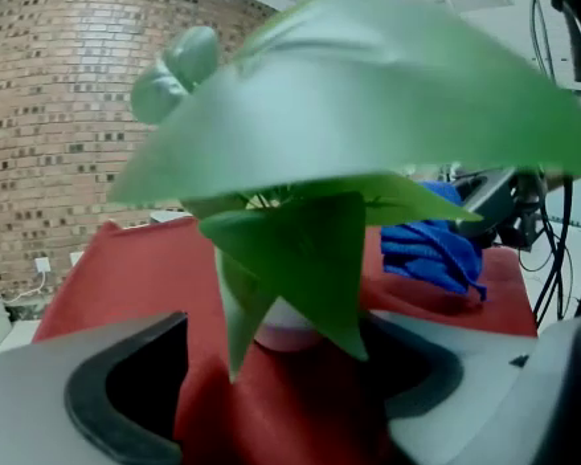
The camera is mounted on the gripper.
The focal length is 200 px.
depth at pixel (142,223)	1.180 meters.
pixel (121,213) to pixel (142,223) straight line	0.157 meters.
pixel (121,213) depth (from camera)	1.074 meters.
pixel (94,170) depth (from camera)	0.901 meters.
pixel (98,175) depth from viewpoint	0.925 meters.
